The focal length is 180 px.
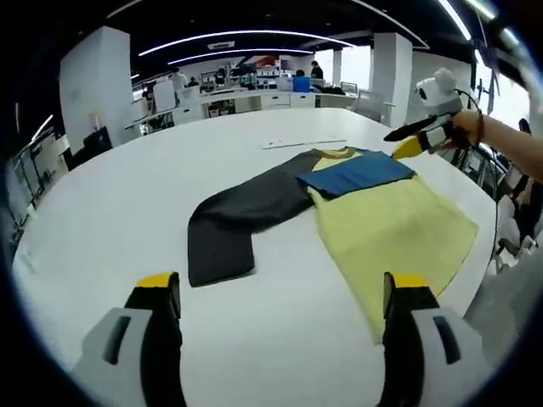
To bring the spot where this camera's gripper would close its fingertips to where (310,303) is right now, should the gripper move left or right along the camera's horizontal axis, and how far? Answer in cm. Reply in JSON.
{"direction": "right", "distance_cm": 3.5}

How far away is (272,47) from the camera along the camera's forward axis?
4970mm

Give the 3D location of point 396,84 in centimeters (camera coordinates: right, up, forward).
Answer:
(279.5, 274.6, 292.9)

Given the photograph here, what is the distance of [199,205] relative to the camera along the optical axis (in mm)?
273

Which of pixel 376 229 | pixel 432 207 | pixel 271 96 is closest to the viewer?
pixel 376 229

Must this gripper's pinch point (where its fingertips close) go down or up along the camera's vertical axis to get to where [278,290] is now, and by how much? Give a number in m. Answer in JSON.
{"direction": "down", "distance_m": 0.050}

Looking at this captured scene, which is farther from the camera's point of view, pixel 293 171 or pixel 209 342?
pixel 293 171

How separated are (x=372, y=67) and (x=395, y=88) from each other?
3.953 feet

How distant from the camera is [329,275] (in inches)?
7.60

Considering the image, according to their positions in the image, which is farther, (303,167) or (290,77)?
(290,77)

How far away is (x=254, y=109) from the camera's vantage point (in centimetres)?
256.8

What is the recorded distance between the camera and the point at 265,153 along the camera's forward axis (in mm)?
466

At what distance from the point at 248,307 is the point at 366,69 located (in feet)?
20.090

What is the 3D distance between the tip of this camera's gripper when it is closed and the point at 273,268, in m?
0.085

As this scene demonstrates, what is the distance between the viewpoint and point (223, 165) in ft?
1.348

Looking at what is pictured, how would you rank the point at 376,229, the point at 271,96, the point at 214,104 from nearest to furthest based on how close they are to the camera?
the point at 376,229
the point at 271,96
the point at 214,104

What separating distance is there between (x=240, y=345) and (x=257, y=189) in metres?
0.253

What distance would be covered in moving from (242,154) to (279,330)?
41.4 centimetres

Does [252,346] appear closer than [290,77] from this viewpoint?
Yes

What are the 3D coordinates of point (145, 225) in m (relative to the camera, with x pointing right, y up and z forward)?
(-0.238, -0.048, 0.250)

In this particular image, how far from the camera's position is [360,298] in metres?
0.164

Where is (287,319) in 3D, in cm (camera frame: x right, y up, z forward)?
(0.8, -12.2, 15.3)

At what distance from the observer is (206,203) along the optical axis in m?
0.280

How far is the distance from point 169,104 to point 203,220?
2269 mm

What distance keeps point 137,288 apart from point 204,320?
0.373 feet

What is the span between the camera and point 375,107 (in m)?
2.274

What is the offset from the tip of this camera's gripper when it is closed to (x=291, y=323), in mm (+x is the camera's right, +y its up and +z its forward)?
(14, -75, 24)
